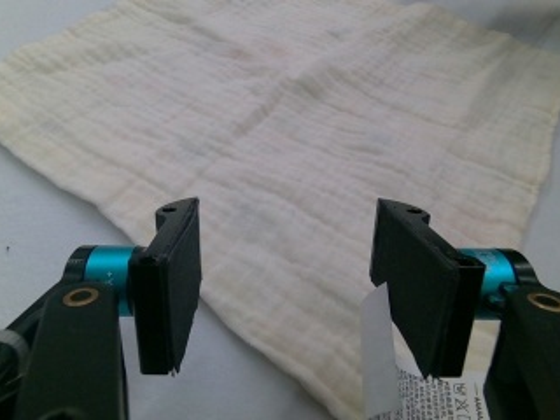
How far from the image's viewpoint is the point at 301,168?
0.19m

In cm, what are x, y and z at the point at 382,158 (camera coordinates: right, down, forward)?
(5.3, -2.7, 20.3)

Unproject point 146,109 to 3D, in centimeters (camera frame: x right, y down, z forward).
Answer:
(-7.6, -5.7, 20.8)

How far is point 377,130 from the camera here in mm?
218

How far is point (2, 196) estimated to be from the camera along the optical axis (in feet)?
0.52

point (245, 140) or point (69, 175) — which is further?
point (245, 140)

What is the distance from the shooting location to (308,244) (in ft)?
0.53

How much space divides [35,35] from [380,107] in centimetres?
23.4

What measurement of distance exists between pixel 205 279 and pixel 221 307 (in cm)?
1.3

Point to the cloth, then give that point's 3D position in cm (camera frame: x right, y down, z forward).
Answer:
(300, 149), at (1.0, -3.2, 20.1)

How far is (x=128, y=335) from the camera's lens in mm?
113

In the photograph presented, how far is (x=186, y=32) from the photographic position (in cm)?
26.6

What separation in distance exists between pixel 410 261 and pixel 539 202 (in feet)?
0.49

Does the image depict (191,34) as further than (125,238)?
Yes

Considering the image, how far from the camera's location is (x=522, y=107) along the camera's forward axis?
248mm

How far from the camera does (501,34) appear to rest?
12.24 inches

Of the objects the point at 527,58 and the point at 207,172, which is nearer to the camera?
the point at 207,172

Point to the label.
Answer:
(405, 385)

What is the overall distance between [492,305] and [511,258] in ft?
0.04
